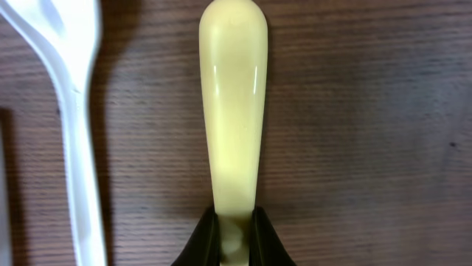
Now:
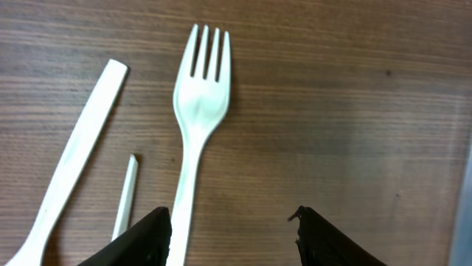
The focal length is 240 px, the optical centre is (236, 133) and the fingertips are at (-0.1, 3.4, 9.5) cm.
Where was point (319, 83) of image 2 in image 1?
out of view
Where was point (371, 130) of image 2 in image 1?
[407, 32]
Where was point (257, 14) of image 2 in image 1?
out of view
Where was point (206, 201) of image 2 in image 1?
[127, 169]
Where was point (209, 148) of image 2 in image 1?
[112, 87]
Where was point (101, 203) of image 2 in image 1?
out of view
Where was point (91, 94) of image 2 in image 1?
out of view
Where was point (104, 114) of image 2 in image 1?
out of view
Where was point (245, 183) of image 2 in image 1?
[183, 140]
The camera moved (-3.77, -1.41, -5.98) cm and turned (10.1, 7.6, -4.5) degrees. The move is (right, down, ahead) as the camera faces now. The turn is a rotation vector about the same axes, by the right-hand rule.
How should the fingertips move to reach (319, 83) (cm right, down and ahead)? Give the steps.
Match in image 1: out of view, so can't triangulate
Depth by eye ≈ 14.8 cm
Right of the camera = (x - centre x) × depth / focal length = (319 - 236) × 14.8 / 240 = 5.1 cm
Down from the camera = (y - centre y) × depth / focal length = (83 - 133) × 14.8 / 240 = -3.1 cm
From the fingertips = (right, down, depth) - fingertips = (5.1, -3.1, 14.8) - (-0.1, 3.4, 9.5) = (5.2, -6.5, 5.3) cm
Is that point where the fingertips would close? no
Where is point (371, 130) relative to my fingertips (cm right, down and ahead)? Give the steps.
Match in image 1: (407, 32)
Lens distortion: small
Without the rotation = (407, 32) rotated by (-10.1, -7.6, 4.5) degrees = (361, 95)
Disparity in y = 95 - 130 = -35 px
Pixels from centre = 95 - 133 = -38 px
Depth = (focal length × move down - pixels from centre × move ahead) / disparity = (240 × (-1.41) - (-38) × (-5.98)) / (-35) = (-338.4 - 227.24) / (-35) = -565.64 / (-35) = 16.2 cm
Right of the camera = (x - centre x) × depth / focal length = (371 - 236) × 16.2 / 240 = 9.1 cm
Down from the camera = (y - centre y) × depth / focal length = (130 - 133) × 16.2 / 240 = -0.2 cm
From the fingertips = (right, down, depth) - fingertips = (9.1, -0.2, 16.2) - (-0.1, 3.4, 9.5) = (9.2, -3.6, 6.7) cm
Is that point where the fingertips would close? no
